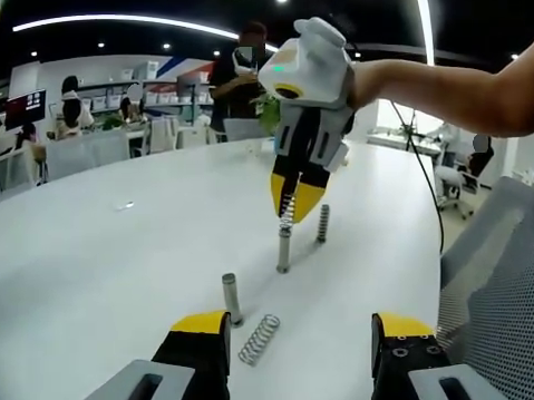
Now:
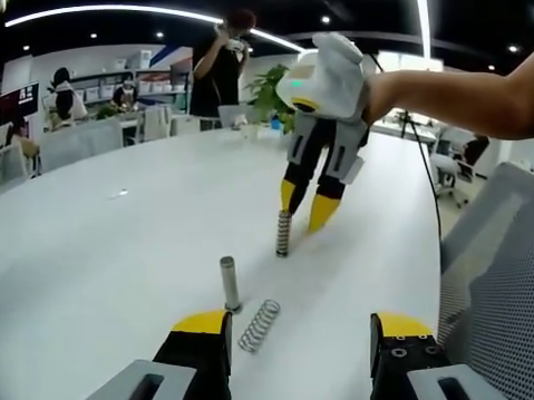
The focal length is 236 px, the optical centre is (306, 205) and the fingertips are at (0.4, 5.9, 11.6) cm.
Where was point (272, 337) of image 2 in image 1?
[272, 350]
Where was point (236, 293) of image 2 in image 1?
[238, 308]
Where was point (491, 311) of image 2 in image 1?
[490, 322]
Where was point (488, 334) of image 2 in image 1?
[487, 346]
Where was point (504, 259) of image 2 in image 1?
[503, 271]
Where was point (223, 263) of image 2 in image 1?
[225, 279]
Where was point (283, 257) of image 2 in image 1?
[284, 273]
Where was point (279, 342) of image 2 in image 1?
[278, 355]
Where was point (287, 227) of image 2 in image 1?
[286, 240]
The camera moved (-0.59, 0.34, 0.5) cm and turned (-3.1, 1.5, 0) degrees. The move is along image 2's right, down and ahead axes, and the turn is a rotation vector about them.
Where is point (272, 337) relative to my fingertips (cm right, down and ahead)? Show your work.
In image 1: (272, 350)
Lens distortion: too large to triangulate
Depth ≈ 17.2 cm
Right of the camera ≈ -2.8 cm
Down from the camera ≈ 10.9 cm
Offset = (right, down, depth) - fingertips = (-2.8, 10.9, 17.2) - (0.4, 5.9, 11.6) = (-3.2, 5.0, 5.6) cm
Between the fingers? no
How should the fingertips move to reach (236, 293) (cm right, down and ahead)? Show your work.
In image 1: (238, 308)
Lens distortion: too large to triangulate
Depth ≈ 18.6 cm
Right of the camera ≈ -6.0 cm
Down from the camera ≈ 7.6 cm
Offset = (right, down, depth) - fingertips = (-6.0, 7.6, 18.6) - (0.4, 5.9, 11.6) = (-6.4, 1.7, 7.0) cm
Between the fingers? no
